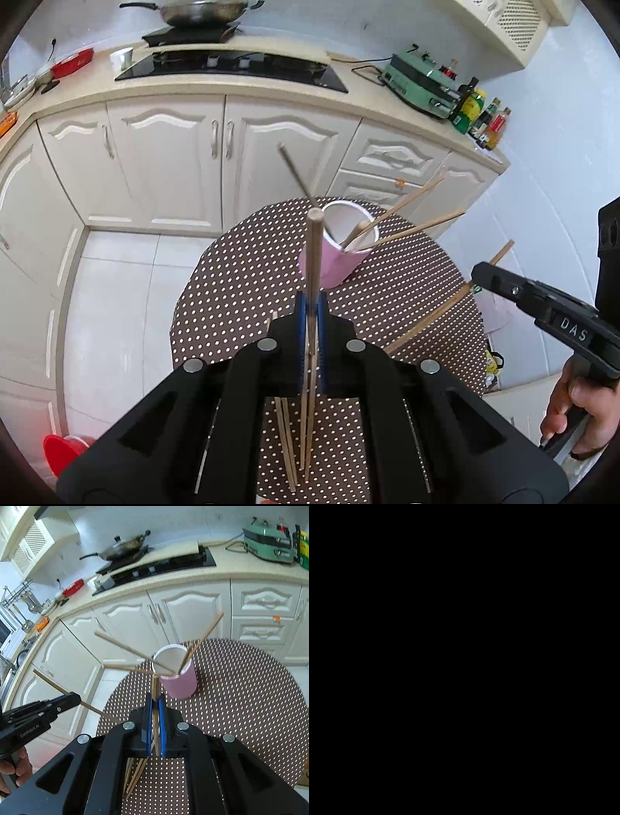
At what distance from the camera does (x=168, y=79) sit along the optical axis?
45.2cm

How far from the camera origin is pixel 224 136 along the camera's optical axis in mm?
631

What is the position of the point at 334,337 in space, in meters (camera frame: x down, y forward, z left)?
(0.035, 0.082, -0.008)

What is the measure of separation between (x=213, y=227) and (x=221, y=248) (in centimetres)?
73.9

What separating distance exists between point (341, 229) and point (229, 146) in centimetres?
52.2

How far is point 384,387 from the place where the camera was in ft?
0.182

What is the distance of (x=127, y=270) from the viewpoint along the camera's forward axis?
0.857 meters

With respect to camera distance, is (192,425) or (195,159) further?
(195,159)

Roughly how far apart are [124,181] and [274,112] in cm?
62.6

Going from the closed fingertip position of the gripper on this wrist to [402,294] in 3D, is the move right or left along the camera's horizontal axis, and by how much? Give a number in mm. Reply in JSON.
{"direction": "right", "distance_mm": 156}

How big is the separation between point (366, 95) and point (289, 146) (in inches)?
12.31

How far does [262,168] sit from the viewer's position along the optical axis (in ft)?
2.513

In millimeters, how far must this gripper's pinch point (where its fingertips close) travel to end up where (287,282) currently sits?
213

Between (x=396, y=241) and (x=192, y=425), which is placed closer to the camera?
(x=192, y=425)

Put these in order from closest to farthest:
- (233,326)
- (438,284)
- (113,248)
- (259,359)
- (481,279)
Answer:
(259,359)
(481,279)
(233,326)
(438,284)
(113,248)

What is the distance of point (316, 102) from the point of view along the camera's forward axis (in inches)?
22.67

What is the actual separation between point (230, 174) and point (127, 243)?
69.0 centimetres

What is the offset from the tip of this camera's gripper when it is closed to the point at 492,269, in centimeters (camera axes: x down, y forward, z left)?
(-1.4, 0.1, -12.7)

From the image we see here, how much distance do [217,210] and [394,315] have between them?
794mm

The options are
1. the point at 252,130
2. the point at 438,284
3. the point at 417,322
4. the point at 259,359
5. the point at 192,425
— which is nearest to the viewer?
the point at 192,425

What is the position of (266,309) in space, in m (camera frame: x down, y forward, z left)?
(0.094, 0.306, 0.061)

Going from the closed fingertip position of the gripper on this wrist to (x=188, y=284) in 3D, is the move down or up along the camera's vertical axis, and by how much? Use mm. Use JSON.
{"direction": "down", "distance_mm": 27}

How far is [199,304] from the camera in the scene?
0.284 metres

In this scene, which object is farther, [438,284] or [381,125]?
[381,125]

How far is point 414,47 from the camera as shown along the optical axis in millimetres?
807

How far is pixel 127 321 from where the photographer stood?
74.3cm

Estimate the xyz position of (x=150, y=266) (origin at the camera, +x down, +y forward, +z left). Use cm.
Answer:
(12.4, 91.2, 74.3)
